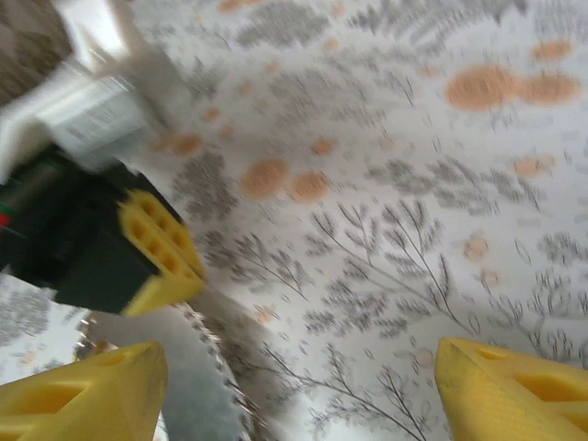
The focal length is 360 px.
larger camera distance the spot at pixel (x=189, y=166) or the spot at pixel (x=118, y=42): the spot at pixel (x=189, y=166)
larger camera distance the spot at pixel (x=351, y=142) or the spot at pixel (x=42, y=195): the spot at pixel (x=351, y=142)
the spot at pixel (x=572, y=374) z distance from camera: 7 cm
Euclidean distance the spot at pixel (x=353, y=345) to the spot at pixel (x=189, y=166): 22 cm
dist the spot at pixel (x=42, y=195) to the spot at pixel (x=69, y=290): 6 cm
